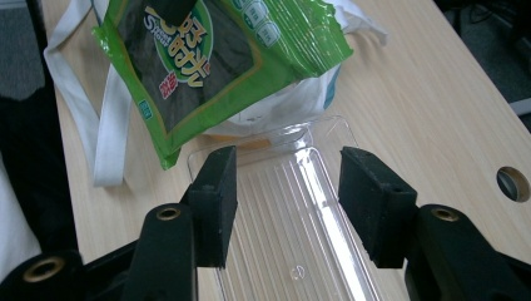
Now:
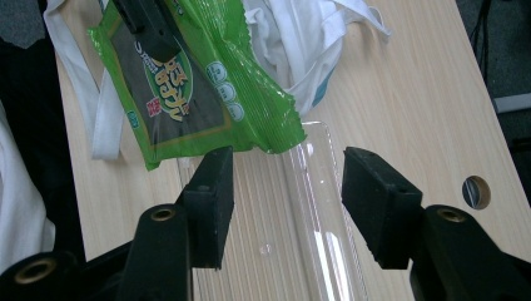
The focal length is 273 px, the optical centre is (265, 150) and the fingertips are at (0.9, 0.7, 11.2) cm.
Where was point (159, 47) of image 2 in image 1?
[172, 1]
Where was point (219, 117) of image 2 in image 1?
[247, 58]
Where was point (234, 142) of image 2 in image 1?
[269, 79]
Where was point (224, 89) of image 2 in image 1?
[255, 9]
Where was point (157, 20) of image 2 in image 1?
out of view
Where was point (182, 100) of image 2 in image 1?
[201, 61]
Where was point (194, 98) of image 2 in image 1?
[216, 49]
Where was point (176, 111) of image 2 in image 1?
[195, 77]
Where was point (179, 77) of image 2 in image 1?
[197, 33]
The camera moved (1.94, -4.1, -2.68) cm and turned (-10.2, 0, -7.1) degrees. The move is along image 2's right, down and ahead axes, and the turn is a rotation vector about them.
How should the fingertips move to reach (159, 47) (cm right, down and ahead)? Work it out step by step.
Same point in image 1: (172, 1)
Lens distortion: small
Corrected for the turn = (172, 1) rotated by (10.2, 0, 7.1) degrees = (185, -82)
Parallax in y = -82 - 47 = -129 px
Pixels from centre = -82 - 150 = -232 px
Depth = (focal length * move down - pixels from centre * move ahead) / parallax = (273 * (-4.1) - (-232) * (-2.68)) / (-129) = (-1119.3 - 621.76) / (-129) = -1741.06 / (-129) = 13.5 cm
Right of the camera = (x - centre x) * depth / focal length = (159 - 265) * 13.5 / 273 = -5.2 cm
Down from the camera = (y - centre y) * depth / focal length = (47 - 150) * 13.5 / 273 = -5.1 cm
From the fingertips = (right, down, depth) - fingertips = (-5.2, -5.1, 13.5) - (0.9, 0.7, 11.2) = (-6.1, -5.8, 2.3) cm
Would closing now pinch that exact spot? no
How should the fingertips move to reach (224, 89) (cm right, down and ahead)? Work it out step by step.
Same point in image 1: (255, 9)
Lens distortion: small
Corrected for the turn = (255, 9) rotated by (10.2, 0, 7.1) degrees = (277, -60)
Parallax in y = -60 - 89 = -149 px
Pixels from centre = -60 - 150 = -210 px
Depth = (focal length * move down - pixels from centre * move ahead) / parallax = (273 * (-4.1) - (-210) * (-2.68)) / (-149) = (-1119.3 - 562.8) / (-149) = -1682.1 / (-149) = 11.3 cm
Right of the camera = (x - centre x) * depth / focal length = (224 - 265) * 11.3 / 273 = -1.7 cm
Down from the camera = (y - centre y) * depth / focal length = (89 - 150) * 11.3 / 273 = -2.5 cm
From the fingertips = (right, down, depth) - fingertips = (-1.7, -2.5, 11.3) - (0.9, 0.7, 11.2) = (-2.6, -3.2, 0.1) cm
Would closing now pinch that exact spot? no
